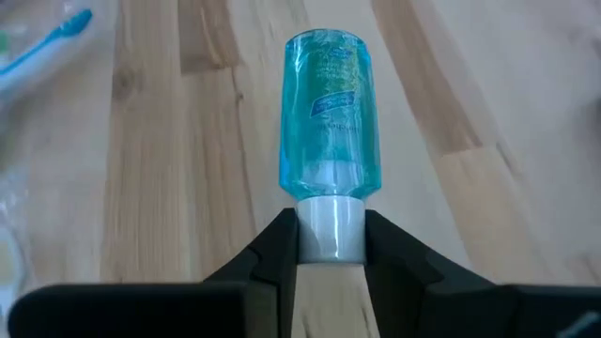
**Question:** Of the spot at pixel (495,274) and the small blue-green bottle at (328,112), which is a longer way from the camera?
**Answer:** the spot at pixel (495,274)

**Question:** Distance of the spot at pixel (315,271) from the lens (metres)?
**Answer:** 0.143 m

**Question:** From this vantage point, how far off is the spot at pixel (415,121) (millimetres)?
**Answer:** 171 mm

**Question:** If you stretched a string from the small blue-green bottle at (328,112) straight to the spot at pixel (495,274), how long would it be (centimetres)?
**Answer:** 11.1 cm

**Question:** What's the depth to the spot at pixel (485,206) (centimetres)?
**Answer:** 15.2 cm

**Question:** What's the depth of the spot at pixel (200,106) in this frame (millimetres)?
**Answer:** 181 mm

